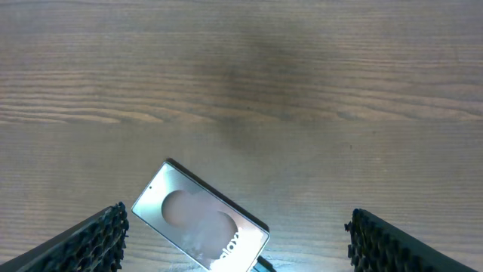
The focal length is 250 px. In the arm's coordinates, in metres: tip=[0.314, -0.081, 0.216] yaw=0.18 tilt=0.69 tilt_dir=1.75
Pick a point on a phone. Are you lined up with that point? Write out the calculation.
Phone: pixel (212, 230)
Going straight down, the gripper lands at: (243, 203)
Offset right in the picture ≈ -0.037 m
Offset up in the picture ≈ -0.031 m
Picture right, in the arm's axes = (cos(yaw), sin(yaw)) = (cos(0.18), sin(0.18)) = (0.984, 0.179)
Picture up, in the arm's axes = (-sin(yaw), cos(yaw)) = (-0.179, 0.984)
Move = offset right × picture right + offset up × picture up = -0.037 × (0.984, 0.179) + (-0.031) × (-0.179, 0.984) = (-0.031, -0.037) m
New position = tip + move = (0.314, -0.081) + (-0.031, -0.037) = (0.283, -0.118) m
Distance to move = √((-0.031)² + (-0.037)²) = 0.048 m
Lined up (within 0.02 m)? 0.048 ≥ 0.02, so no
